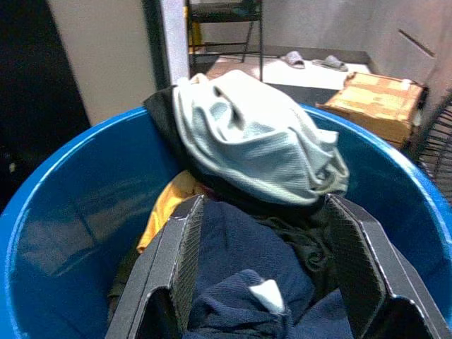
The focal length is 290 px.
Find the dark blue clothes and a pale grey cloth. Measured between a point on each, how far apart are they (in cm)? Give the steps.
Dark blue clothes: pixel (244, 271), depth ≈ 19.8 cm
Pale grey cloth: pixel (247, 138), depth ≈ 24.6 cm
Gap across the image ≈ 9.7 cm
Depth gap = 24.6 − 19.8 = 4.8 cm
Total distance = √(gap across the image² + depth gap²) = √(9.7² + 4.8²) = 10.8 cm
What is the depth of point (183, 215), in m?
0.089
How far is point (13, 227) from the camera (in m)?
0.174
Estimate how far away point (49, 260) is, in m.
0.200
